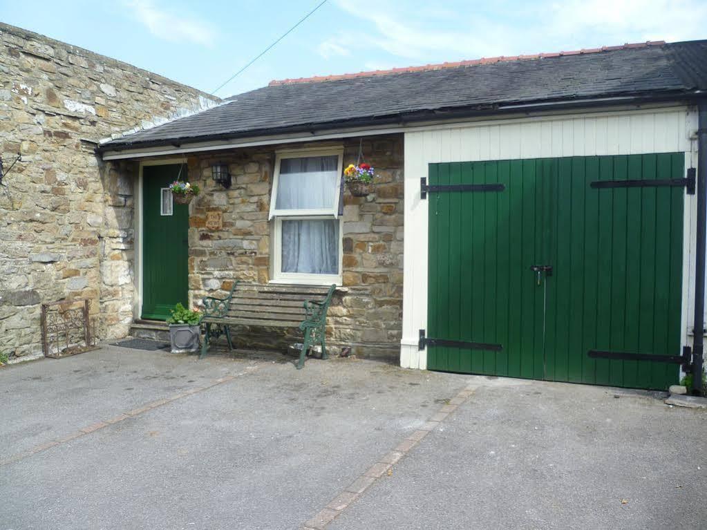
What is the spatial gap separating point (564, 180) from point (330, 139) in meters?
2.69

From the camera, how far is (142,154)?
817cm

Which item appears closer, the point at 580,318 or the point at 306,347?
the point at 580,318

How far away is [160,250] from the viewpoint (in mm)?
8961

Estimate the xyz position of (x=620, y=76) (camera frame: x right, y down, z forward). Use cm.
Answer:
(276, -195, 631)

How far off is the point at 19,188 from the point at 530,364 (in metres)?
6.15

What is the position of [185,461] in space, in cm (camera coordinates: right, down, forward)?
(-115, 135, 420)

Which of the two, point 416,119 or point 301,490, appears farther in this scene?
point 416,119

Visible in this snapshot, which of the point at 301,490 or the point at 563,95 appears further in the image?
the point at 563,95

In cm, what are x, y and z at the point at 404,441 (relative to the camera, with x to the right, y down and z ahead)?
(37, 129, 446)

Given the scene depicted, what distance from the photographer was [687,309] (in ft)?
17.8

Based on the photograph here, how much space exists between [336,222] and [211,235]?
5.93 feet

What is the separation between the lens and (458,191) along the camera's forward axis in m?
6.31

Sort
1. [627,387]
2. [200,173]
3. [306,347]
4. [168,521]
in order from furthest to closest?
[200,173]
[306,347]
[627,387]
[168,521]

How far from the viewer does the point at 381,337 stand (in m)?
7.18

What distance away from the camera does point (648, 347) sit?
18.3ft

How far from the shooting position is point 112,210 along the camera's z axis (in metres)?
8.66

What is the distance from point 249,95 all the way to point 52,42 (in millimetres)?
3213

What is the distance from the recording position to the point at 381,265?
716 cm

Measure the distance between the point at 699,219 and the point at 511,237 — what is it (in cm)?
163

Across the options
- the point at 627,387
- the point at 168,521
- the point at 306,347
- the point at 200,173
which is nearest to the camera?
the point at 168,521

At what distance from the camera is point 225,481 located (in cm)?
386

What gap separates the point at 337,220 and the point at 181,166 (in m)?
2.62
